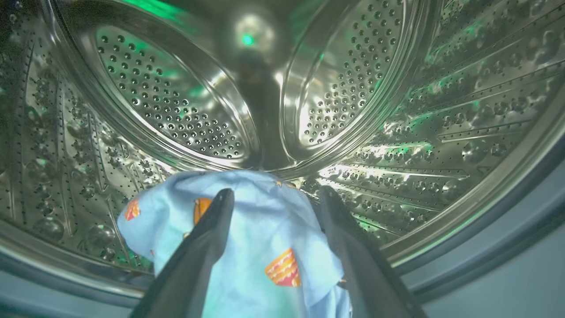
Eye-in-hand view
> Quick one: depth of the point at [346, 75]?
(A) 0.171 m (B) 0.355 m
(B) 0.355 m
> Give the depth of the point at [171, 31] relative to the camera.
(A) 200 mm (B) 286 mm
(B) 286 mm
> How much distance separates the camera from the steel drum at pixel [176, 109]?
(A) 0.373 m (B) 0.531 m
(A) 0.373 m
